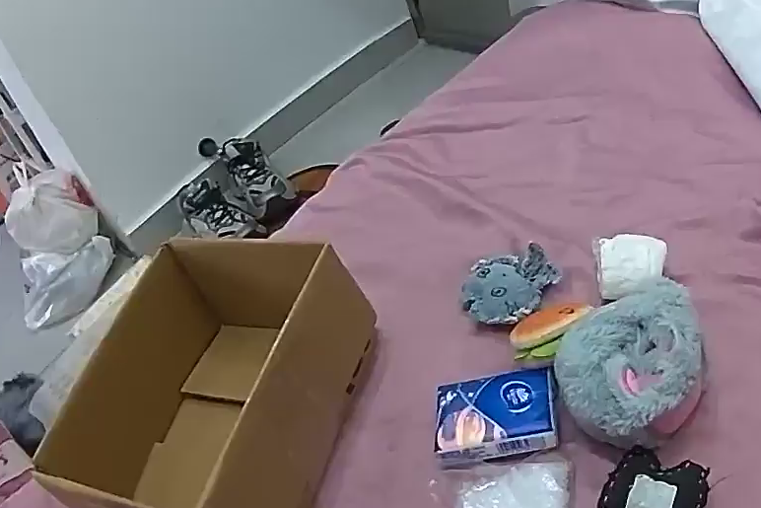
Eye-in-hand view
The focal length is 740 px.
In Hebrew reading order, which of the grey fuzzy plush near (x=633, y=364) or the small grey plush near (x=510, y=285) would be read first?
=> the grey fuzzy plush
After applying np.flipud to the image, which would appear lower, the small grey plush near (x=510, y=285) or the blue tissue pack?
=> the small grey plush
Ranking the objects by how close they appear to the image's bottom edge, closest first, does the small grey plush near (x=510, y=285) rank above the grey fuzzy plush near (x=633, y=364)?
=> no
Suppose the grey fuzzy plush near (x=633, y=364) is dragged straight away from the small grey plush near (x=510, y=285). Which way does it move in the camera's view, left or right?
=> right
